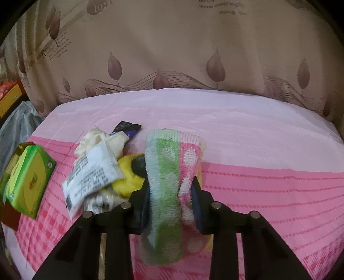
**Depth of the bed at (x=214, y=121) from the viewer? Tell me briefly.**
I'd say 25.4 cm.

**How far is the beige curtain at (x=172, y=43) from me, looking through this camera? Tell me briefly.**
The depth is 21.6 cm.

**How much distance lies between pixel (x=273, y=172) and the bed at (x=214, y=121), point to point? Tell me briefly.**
Approximately 15.2 cm.

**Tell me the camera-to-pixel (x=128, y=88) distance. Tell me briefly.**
Close to 33.4 cm.

